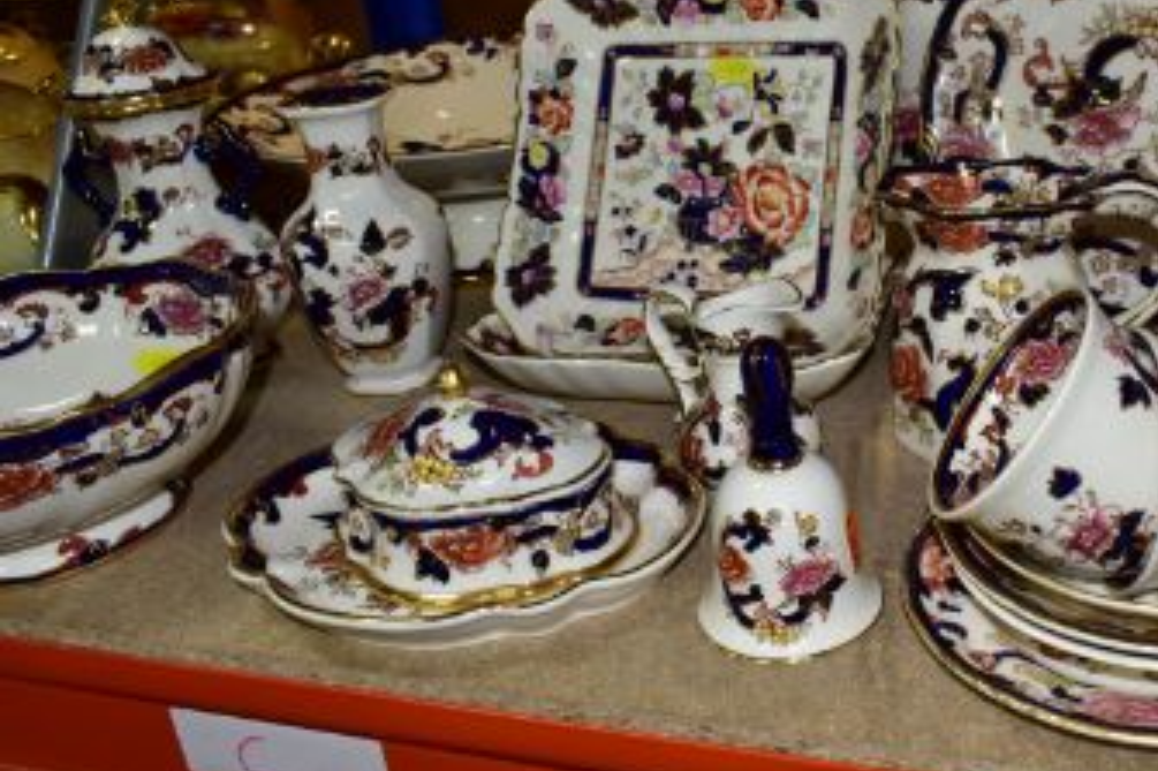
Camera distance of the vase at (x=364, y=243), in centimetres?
The vase at (x=364, y=243) sits about 95.8 cm away.

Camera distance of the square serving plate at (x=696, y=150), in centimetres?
The square serving plate at (x=696, y=150) sits about 99.7 cm away.

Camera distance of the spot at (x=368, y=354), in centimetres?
The spot at (x=368, y=354) sits about 98.7 cm away.

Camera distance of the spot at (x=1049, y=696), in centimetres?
The spot at (x=1049, y=696) sits about 74.0 cm away.

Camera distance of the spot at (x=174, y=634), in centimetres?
The spot at (x=174, y=634) sits about 83.8 cm away.

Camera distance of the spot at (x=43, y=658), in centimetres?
The spot at (x=43, y=658) sits about 85.1 cm away.

